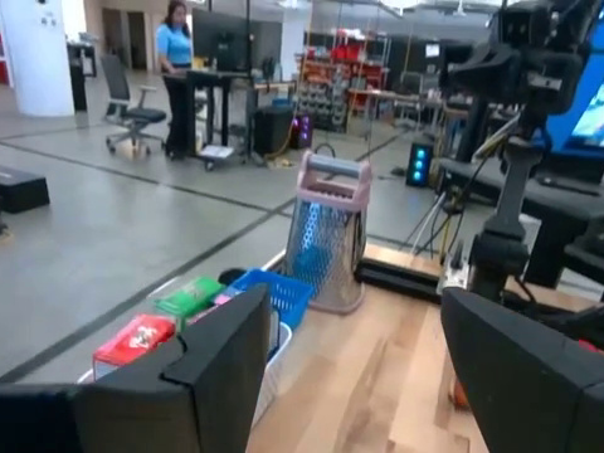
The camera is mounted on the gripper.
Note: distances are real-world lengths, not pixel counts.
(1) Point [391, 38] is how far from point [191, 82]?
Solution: 2.39 m
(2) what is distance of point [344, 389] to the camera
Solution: 0.52 m
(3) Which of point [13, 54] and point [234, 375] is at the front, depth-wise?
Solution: point [234, 375]
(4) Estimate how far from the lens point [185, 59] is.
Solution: 4.06 m
